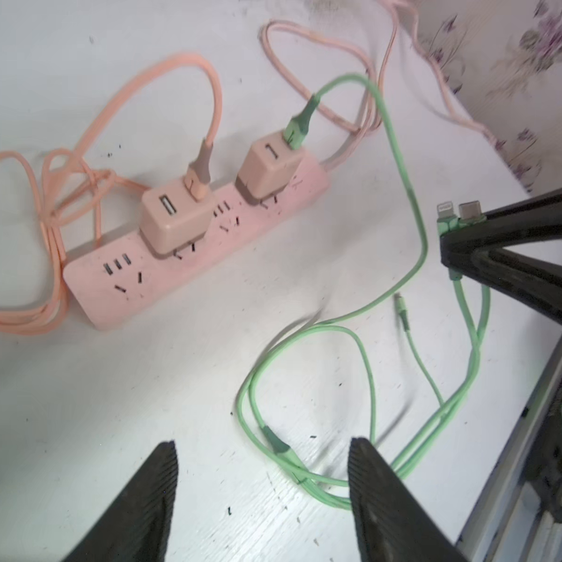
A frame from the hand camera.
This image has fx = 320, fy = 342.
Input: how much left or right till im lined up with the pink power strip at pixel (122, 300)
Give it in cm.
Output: 9.1 centimeters to the left, more or less.
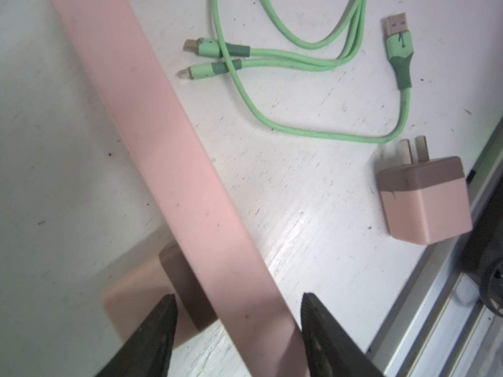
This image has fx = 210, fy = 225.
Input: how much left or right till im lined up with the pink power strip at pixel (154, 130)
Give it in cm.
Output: 3.5 centimeters to the left, more or less.
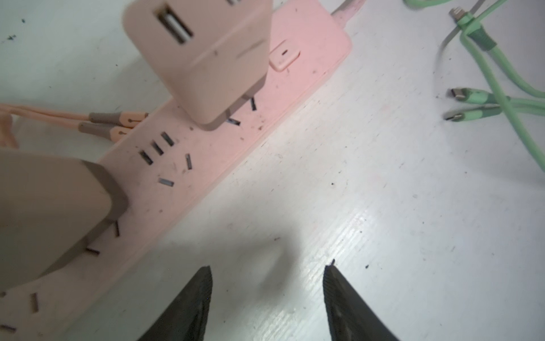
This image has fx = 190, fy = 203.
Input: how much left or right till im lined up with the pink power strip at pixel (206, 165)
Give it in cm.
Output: 3.1 centimeters to the left, more or less.
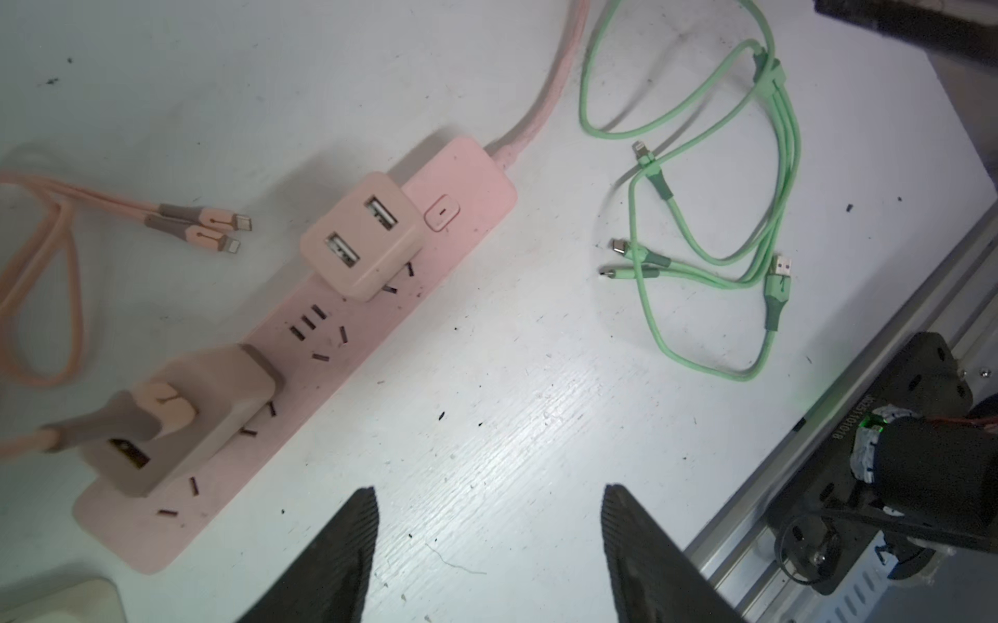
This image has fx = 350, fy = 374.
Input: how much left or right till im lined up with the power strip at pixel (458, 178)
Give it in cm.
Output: 1.8 centimeters to the left, more or less.
